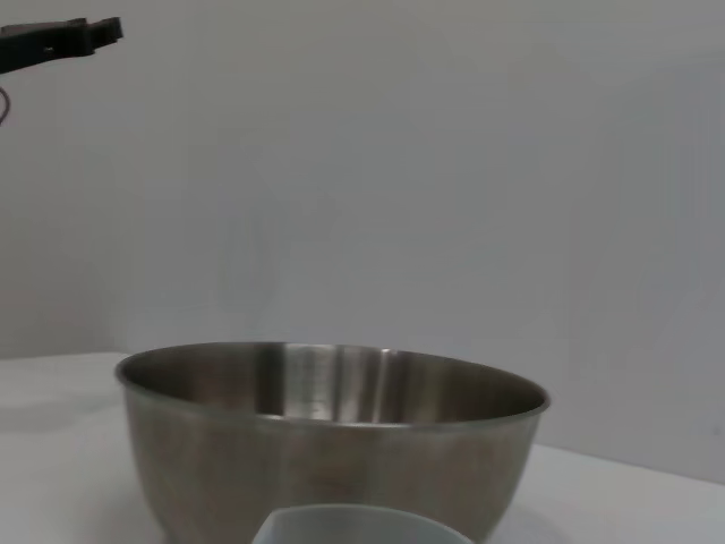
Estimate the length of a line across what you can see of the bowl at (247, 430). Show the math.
Actual span ≈ 19.7 cm
Opposite edges: (131, 444), (531, 440)
Apparent span = sqrt((531 - 131)^2 + (444 - 440)^2) = 400 px
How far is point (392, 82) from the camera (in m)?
0.664
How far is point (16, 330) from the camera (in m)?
1.008
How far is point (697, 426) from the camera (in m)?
0.543
